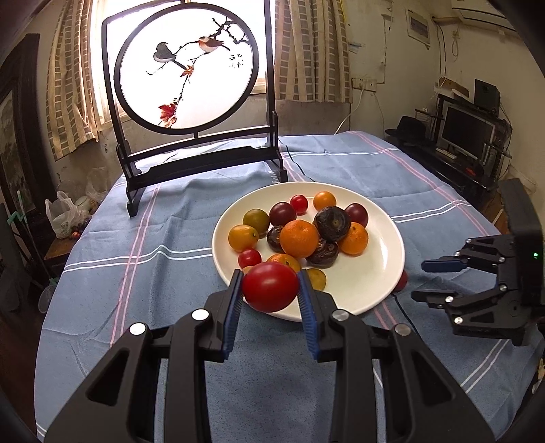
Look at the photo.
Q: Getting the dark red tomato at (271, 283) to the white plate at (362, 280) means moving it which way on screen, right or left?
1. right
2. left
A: 1
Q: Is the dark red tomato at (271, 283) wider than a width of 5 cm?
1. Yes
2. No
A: 2
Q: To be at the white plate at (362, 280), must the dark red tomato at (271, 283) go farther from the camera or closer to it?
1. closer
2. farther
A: 2
